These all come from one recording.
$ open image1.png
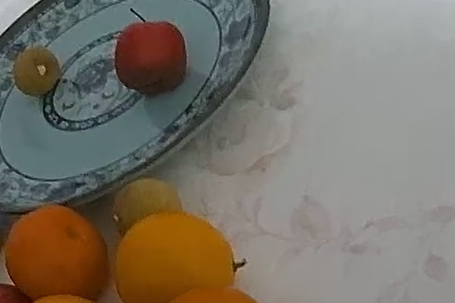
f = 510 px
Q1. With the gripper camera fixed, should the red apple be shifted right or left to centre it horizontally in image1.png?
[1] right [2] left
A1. 1

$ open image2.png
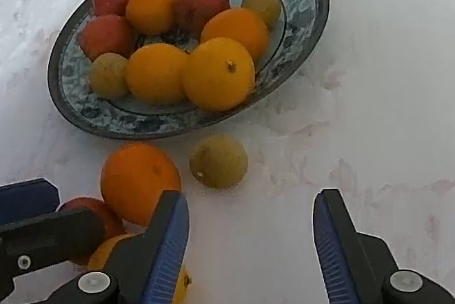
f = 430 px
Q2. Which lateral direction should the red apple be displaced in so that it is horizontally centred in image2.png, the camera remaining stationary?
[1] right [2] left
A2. 1

